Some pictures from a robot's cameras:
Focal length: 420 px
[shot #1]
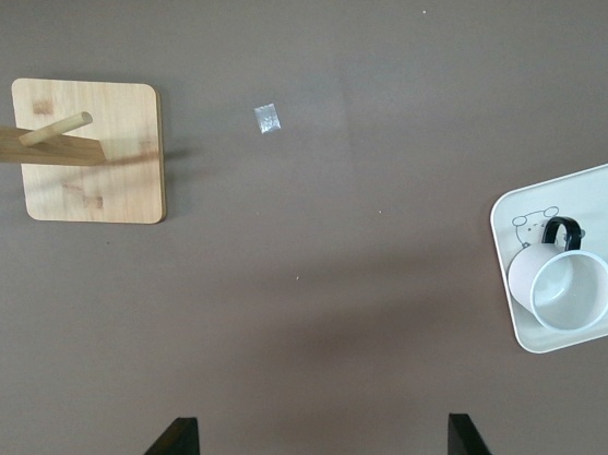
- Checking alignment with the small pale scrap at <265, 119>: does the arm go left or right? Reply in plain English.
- Left for the small pale scrap at <265, 119>.
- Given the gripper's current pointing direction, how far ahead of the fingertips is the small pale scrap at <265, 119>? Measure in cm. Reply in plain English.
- About 34.9 cm.
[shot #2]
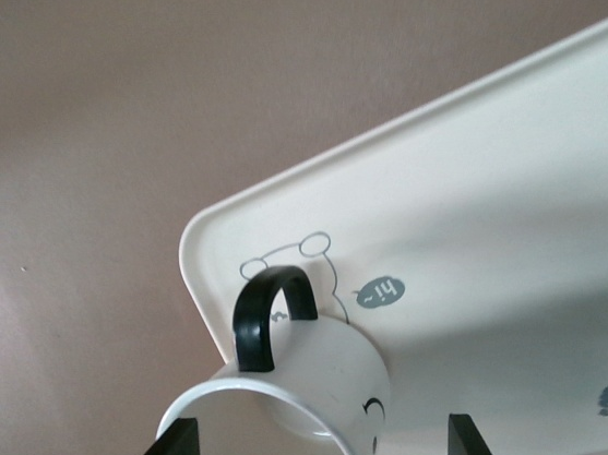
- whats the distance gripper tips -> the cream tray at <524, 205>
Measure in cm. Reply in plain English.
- Approximately 13.5 cm.
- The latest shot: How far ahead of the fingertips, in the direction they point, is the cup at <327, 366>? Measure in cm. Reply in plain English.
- About 2.6 cm, forward only.
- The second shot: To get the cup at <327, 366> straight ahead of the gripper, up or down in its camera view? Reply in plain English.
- Up from the camera's view.
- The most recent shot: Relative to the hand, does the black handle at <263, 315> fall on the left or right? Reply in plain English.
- Confirmed: left.
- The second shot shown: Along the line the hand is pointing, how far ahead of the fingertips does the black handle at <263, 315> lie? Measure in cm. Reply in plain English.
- 1.2 cm along the approach axis.
